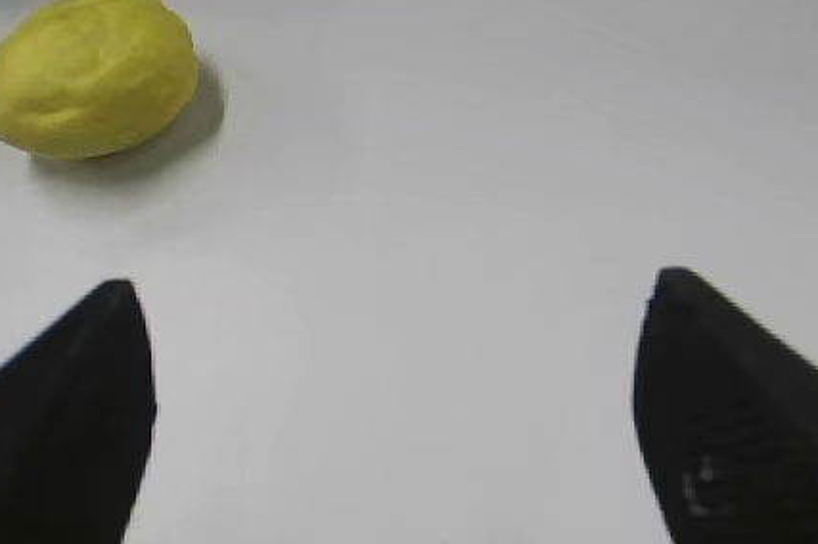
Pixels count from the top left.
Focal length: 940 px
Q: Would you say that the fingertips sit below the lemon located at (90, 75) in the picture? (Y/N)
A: Y.
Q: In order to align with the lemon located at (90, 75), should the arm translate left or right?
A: The lemon located at (90, 75)? left.
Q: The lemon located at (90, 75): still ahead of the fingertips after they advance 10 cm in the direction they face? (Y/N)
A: Y
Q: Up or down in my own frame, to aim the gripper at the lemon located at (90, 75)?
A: The gripper should go down.
